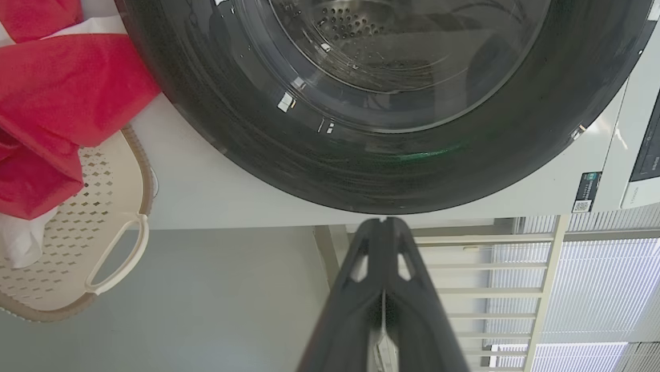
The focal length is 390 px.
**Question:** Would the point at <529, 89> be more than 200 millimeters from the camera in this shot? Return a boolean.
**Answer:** True

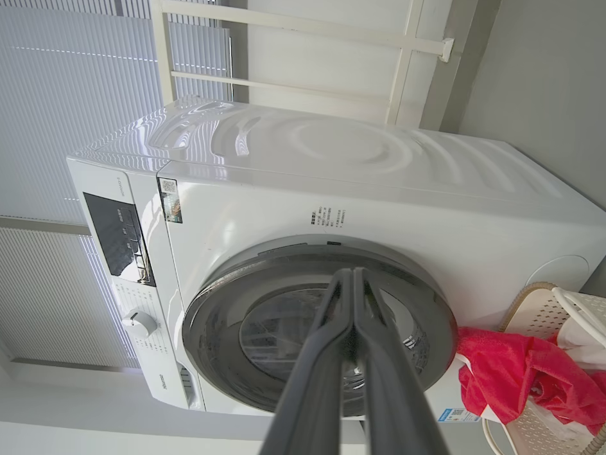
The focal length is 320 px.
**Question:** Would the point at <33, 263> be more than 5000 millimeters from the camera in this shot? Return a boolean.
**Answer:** False

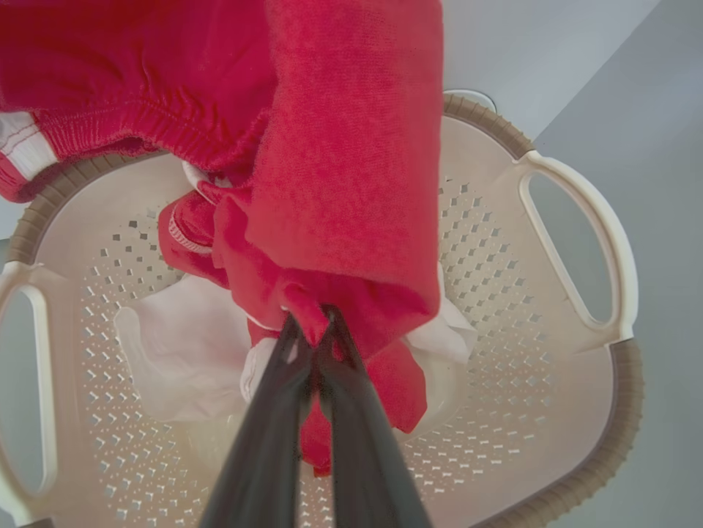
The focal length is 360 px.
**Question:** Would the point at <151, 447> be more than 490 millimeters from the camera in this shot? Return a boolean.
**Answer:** False

